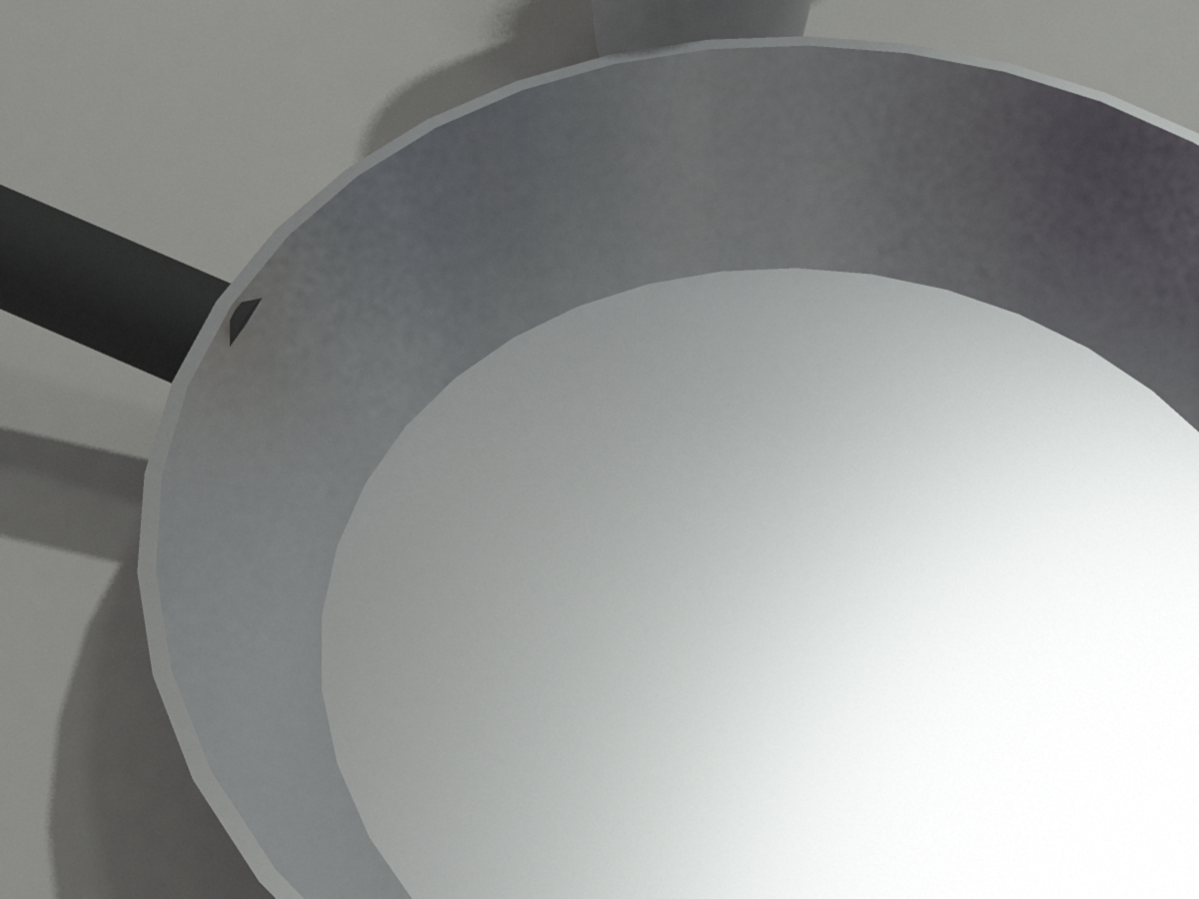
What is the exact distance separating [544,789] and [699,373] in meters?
0.103

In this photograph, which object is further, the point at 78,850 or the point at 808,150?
the point at 808,150

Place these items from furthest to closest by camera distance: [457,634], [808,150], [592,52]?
[592,52] → [808,150] → [457,634]

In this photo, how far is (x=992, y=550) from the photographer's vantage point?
0.410 m

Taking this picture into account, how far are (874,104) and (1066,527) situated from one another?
98 millimetres

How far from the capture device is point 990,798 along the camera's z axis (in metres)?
0.375

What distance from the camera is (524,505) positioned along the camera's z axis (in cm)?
41.5

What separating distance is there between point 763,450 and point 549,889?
0.106 meters

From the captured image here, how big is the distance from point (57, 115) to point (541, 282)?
12.9 centimetres

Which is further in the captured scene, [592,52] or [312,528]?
[592,52]

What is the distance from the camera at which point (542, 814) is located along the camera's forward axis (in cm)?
37.1

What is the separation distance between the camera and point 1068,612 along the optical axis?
40.1 centimetres

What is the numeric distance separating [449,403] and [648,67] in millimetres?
80

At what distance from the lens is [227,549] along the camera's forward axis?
0.375 m

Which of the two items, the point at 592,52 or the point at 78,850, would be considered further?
the point at 592,52

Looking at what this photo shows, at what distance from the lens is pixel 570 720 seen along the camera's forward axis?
15.10 inches

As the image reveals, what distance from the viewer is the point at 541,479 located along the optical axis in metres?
0.419

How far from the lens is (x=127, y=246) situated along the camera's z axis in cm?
39.7

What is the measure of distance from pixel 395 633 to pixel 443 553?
0.020 m

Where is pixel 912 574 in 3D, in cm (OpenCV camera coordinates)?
(6.0, 2.4, 40.6)

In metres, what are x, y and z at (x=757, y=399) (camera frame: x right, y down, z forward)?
(0.032, -0.010, 0.433)

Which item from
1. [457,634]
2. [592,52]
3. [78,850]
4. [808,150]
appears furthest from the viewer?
[592,52]

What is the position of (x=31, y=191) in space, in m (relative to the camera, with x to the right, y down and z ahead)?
(-0.126, -0.057, 0.474)
